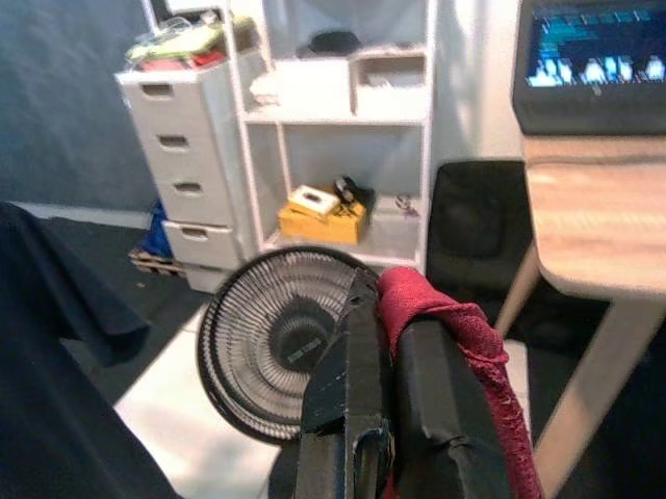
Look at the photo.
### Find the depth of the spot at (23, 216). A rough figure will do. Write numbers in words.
forty-four centimetres

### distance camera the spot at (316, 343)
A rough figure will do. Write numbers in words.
seventy centimetres

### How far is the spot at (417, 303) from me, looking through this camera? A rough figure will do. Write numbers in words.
eight centimetres

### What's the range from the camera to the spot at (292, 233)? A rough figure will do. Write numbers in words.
one hundred forty-one centimetres

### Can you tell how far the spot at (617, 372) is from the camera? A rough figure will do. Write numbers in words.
forty-nine centimetres

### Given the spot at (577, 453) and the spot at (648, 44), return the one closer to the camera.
the spot at (577, 453)

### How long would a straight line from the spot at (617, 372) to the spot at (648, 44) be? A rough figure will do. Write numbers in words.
fifty-eight centimetres

